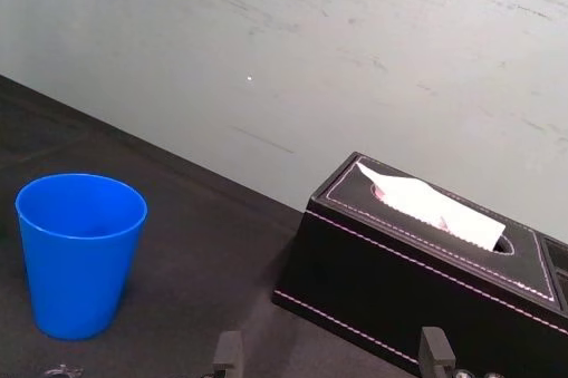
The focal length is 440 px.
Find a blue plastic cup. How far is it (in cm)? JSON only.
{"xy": [82, 222], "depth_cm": 26.8}
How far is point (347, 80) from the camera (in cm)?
66.1
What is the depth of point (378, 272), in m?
0.296
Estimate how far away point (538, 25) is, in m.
0.558
